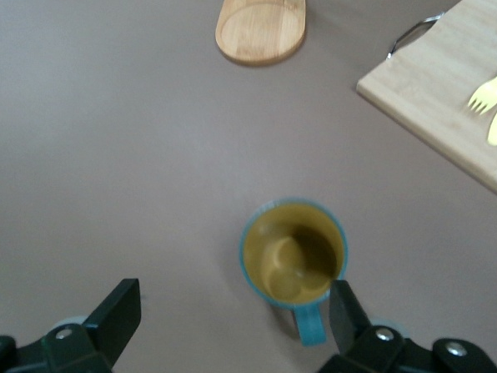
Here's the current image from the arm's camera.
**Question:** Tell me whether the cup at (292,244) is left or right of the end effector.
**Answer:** right

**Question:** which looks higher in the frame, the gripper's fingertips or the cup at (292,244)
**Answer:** the cup at (292,244)

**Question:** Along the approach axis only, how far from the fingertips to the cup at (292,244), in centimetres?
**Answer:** 17.6 centimetres

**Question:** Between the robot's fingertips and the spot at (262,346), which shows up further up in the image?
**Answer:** the robot's fingertips

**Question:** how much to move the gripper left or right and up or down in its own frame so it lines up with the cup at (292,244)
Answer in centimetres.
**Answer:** right by 4.9 centimetres, down by 2.5 centimetres

